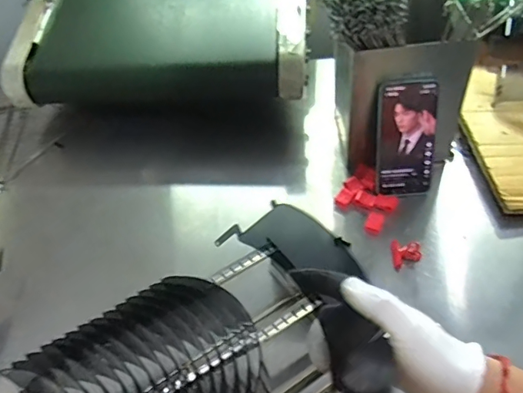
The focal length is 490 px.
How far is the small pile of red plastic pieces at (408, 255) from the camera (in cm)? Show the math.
Edges: (391, 255), (422, 255)
True span across the view ≈ 3.9 cm
Span in pixels = 422 − 391 = 31 px
Distance from the camera = focal length × true span / span in pixels = 490 × 3.9 / 31 = 61.6 cm
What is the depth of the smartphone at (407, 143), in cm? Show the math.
Edges: (410, 78), (406, 194)
True span across the view ≈ 15.4 cm
Span in pixels = √((410 − 406)² + (194 − 78)²) = 116 px
Distance from the camera = focal length × true span / span in pixels = 490 × 15.4 / 116 = 65.1 cm
